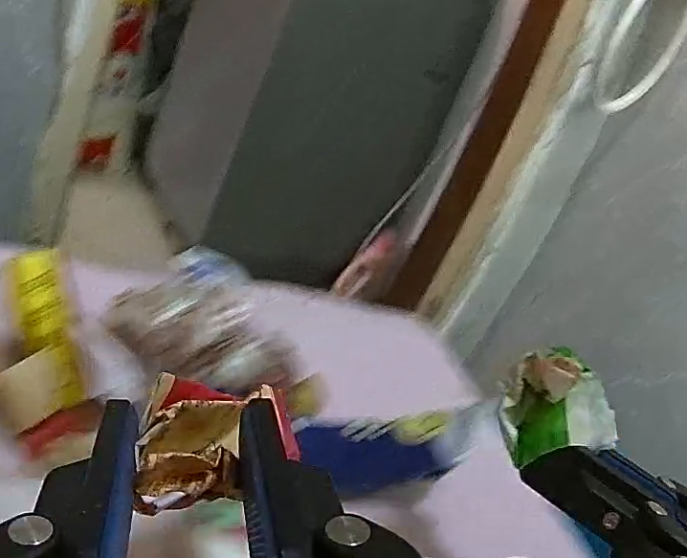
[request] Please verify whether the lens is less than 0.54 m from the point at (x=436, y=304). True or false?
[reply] false
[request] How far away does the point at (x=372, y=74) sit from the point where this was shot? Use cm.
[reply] About 116.8 cm.
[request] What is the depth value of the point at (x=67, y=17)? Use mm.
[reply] Roughly 544 mm from the viewpoint.
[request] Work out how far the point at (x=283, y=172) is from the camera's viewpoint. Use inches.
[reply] Around 47.6 in.
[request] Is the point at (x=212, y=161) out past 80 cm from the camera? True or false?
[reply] true
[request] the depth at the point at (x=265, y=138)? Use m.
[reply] Estimated at 1.143 m.
